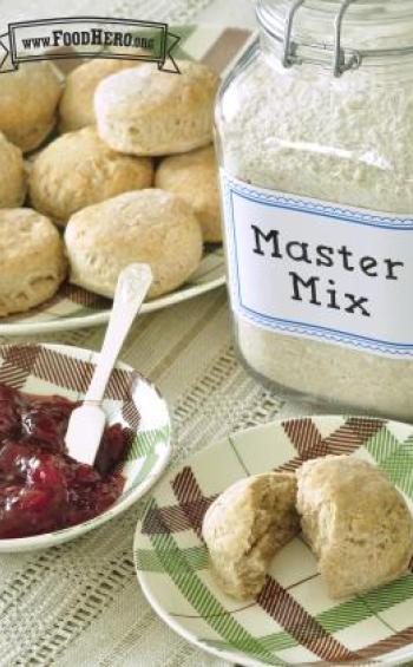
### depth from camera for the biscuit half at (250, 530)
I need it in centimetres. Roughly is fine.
90 centimetres

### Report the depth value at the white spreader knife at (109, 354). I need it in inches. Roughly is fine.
40 inches

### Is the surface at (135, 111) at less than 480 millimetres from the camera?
No

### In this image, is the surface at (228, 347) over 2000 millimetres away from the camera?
No

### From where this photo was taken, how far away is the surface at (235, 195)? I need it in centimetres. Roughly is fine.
98 centimetres

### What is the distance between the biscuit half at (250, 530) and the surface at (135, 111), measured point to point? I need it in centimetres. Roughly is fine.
30 centimetres

